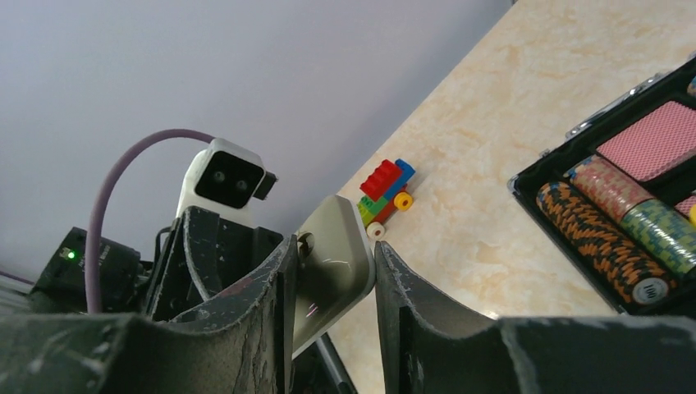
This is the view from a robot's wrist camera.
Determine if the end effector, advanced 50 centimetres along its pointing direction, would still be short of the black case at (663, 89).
no
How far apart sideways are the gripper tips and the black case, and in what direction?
right by 35.2 centimetres
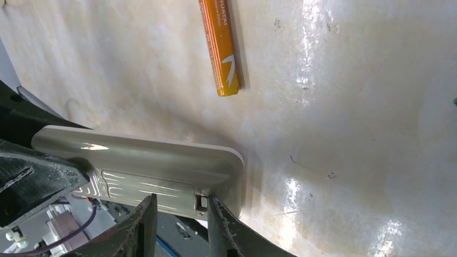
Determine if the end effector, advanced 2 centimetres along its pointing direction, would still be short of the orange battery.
yes
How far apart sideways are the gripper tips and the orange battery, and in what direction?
right by 1.6 centimetres
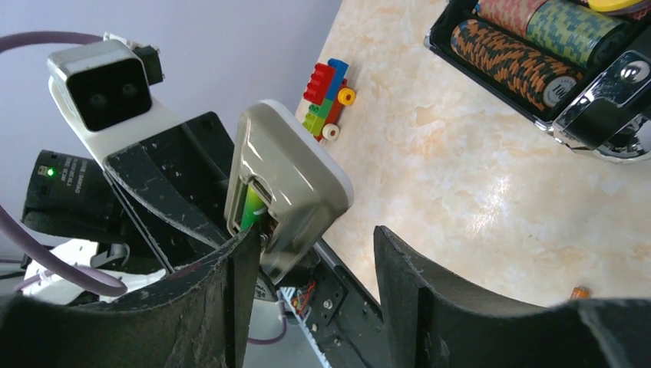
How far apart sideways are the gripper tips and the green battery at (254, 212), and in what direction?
left by 2.5 centimetres
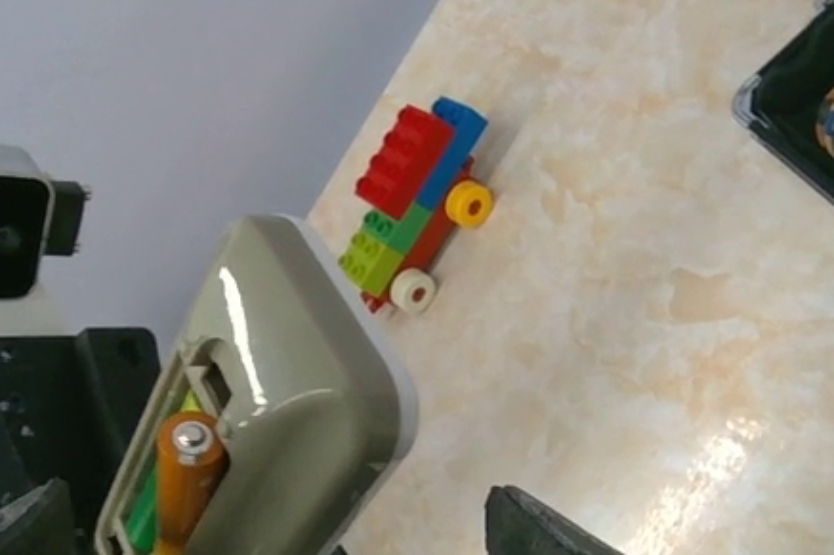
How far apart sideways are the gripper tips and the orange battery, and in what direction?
left by 1.3 centimetres
